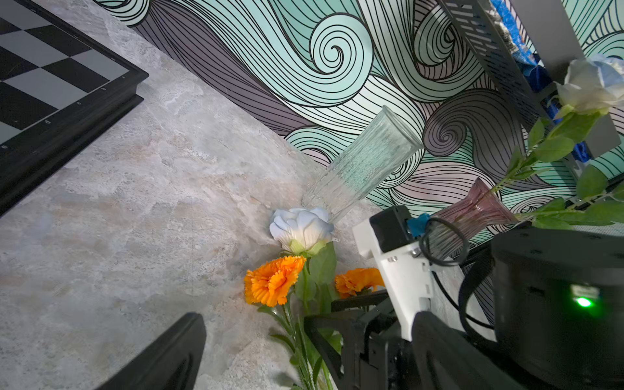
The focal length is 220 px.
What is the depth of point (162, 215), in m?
0.233
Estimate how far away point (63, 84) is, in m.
0.208
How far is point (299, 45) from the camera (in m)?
0.431
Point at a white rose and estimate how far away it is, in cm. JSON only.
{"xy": [300, 228], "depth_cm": 27.4}
